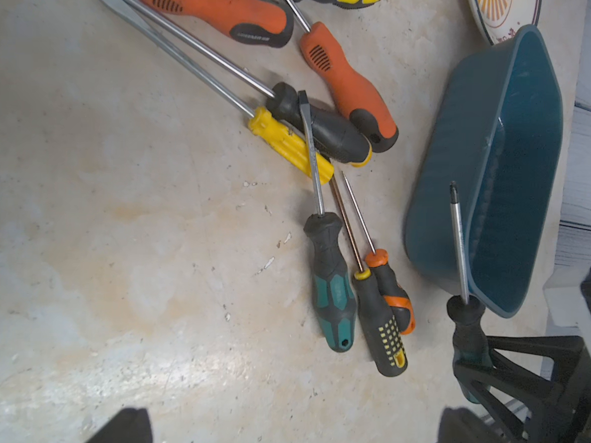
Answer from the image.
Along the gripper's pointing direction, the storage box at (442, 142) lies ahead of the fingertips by 23.8cm.
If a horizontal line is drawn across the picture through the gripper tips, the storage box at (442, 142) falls above it.
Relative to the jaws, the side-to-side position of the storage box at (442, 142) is 14.3cm right.
